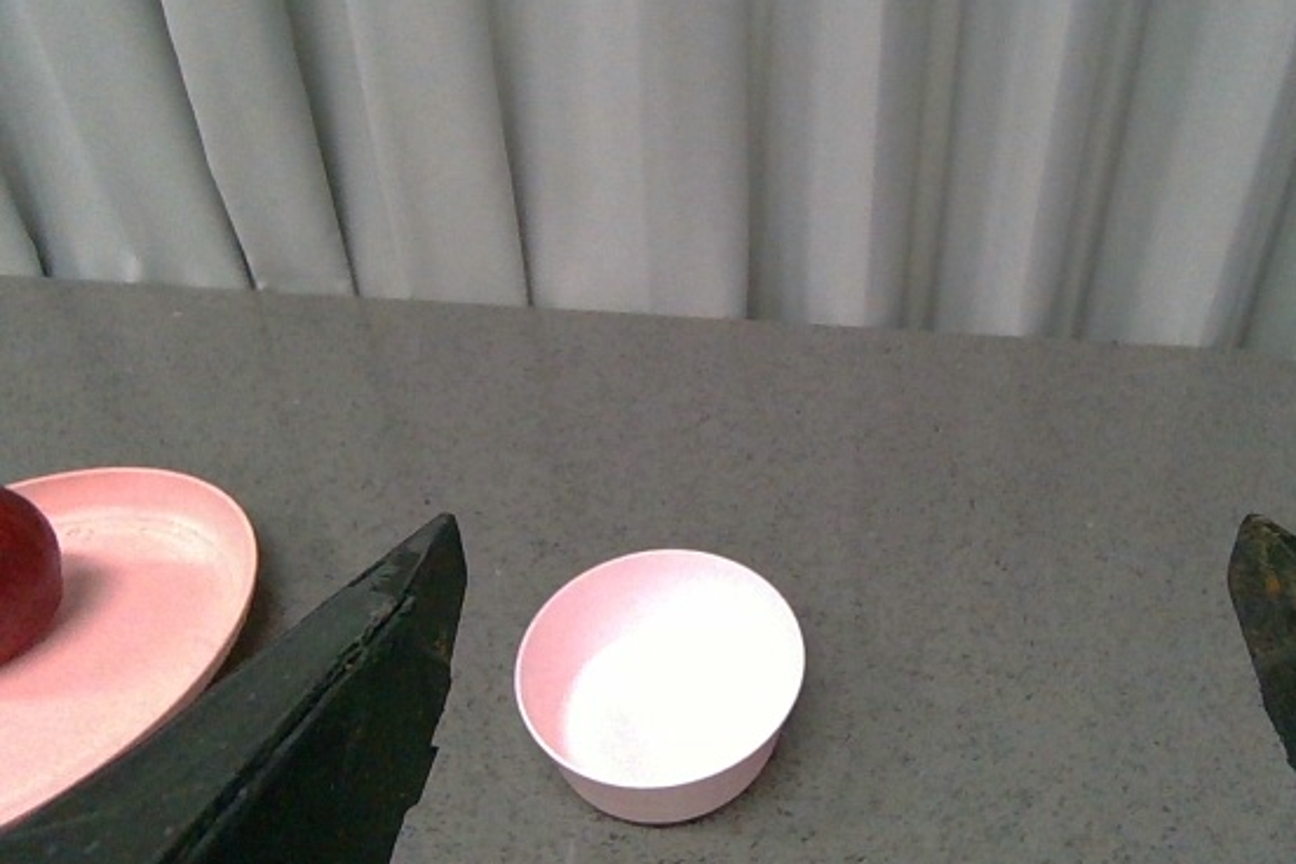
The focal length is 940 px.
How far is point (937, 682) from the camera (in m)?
0.437
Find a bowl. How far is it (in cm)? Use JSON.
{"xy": [660, 682], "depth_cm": 43.9}
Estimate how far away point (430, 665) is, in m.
0.090
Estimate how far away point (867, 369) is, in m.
0.669
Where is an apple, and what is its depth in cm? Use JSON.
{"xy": [22, 571], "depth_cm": 42.9}
